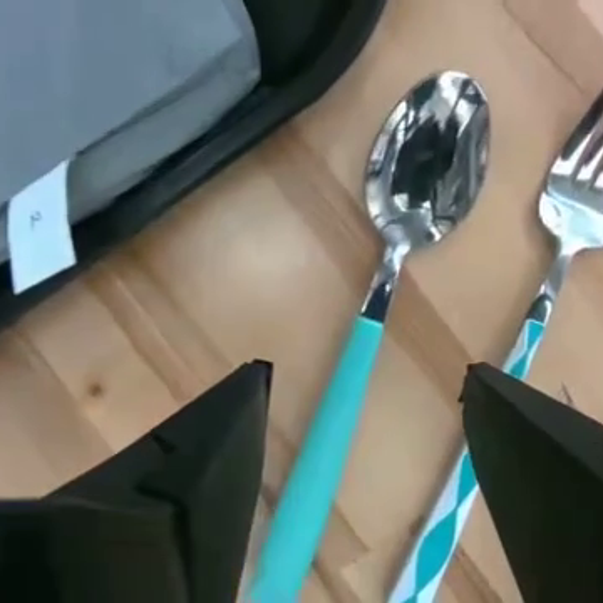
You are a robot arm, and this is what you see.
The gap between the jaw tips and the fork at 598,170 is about 133 millimetres.
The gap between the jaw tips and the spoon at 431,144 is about 103 millimetres.
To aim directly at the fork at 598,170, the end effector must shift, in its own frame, up.
